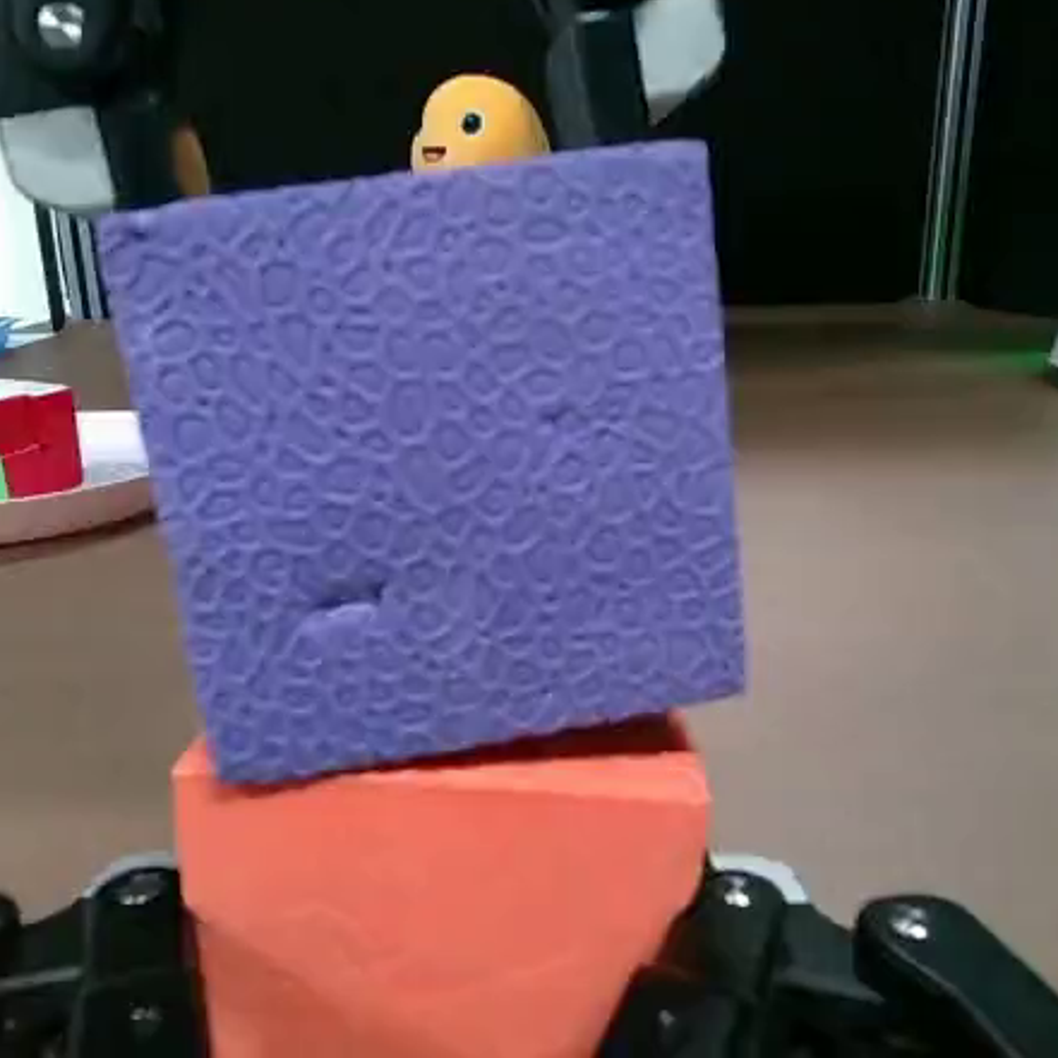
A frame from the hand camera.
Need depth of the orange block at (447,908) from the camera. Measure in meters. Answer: I'd say 0.102 meters.
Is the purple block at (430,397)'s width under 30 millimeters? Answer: no
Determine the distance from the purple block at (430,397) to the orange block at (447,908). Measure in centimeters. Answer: ~5.7 centimeters
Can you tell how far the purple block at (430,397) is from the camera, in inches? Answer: 3.4 inches from the camera.
